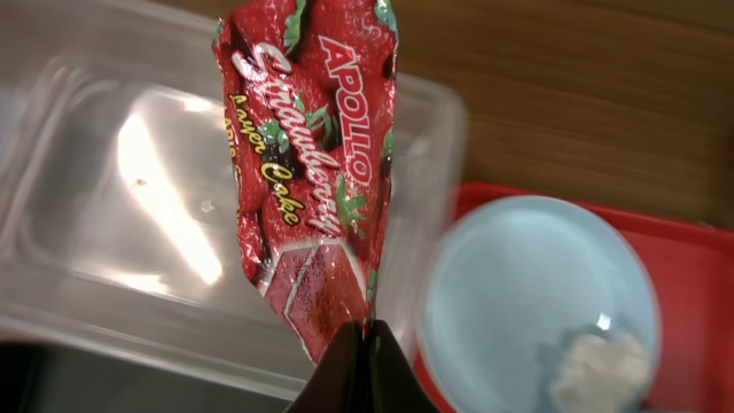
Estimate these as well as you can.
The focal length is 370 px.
how far away is point (196, 204) from the camera in this shot
(Unit: inches) Tell me briefly. -> The camera is 11.8 in from point (196, 204).
Quick sanity check: point (29, 177) more than 28 in out from the camera? -> no
Point (302, 78) closer than point (208, 293)? -> yes
